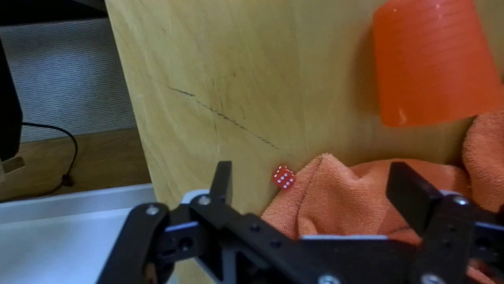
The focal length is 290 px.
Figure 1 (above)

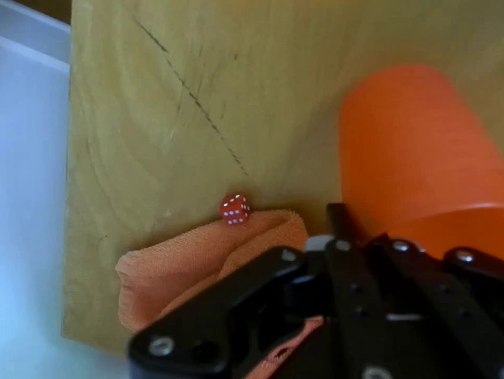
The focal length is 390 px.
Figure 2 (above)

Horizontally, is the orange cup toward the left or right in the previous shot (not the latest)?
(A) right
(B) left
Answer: A
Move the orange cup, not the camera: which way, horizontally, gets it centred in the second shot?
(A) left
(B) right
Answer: A
